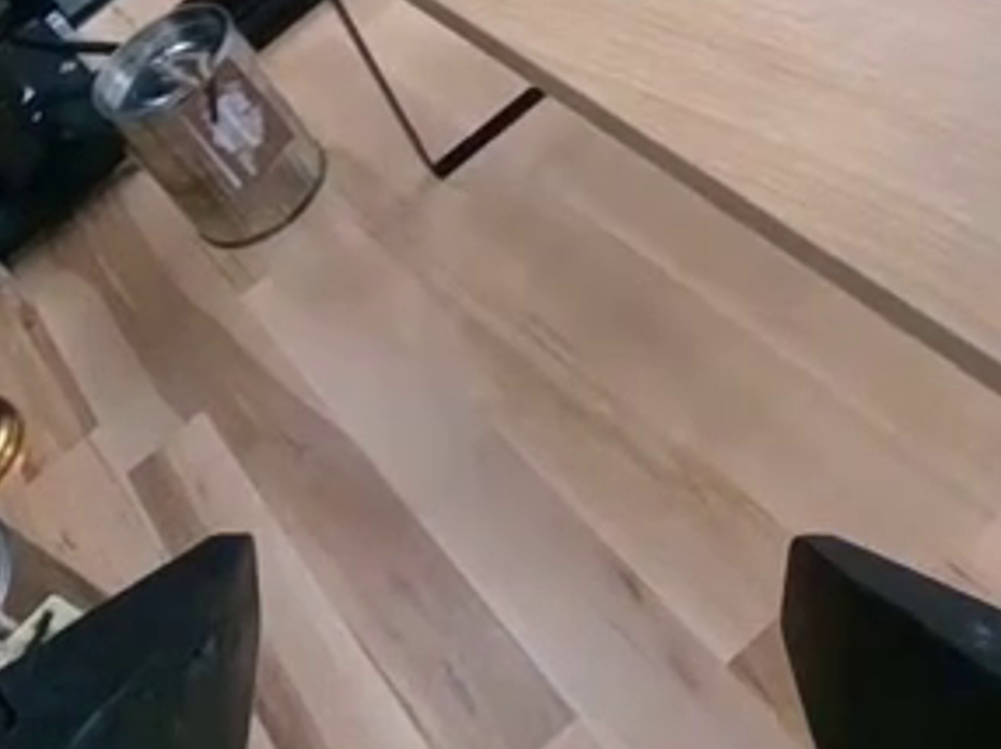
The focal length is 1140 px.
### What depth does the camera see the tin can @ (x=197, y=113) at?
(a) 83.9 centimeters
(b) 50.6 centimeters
b

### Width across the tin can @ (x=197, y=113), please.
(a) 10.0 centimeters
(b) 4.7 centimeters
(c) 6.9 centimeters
c

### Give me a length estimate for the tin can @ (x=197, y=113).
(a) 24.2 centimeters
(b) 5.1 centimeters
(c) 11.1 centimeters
c

